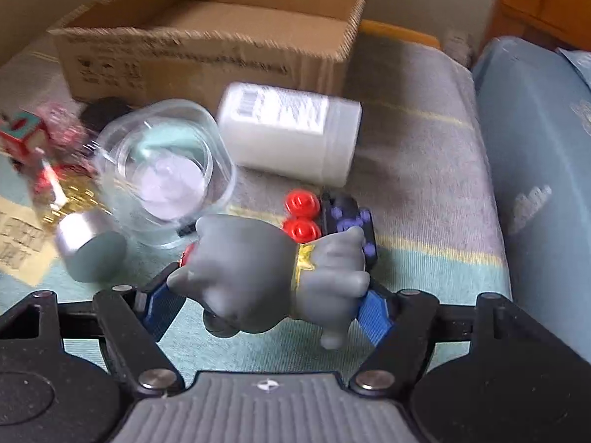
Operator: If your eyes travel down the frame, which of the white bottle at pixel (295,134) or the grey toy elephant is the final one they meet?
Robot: the grey toy elephant
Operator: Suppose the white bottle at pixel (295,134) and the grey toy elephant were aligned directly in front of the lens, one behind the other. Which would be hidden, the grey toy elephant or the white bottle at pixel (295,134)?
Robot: the white bottle
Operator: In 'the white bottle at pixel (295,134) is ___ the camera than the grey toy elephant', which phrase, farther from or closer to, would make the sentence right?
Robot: farther from
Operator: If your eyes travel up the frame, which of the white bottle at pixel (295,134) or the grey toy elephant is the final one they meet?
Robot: the white bottle
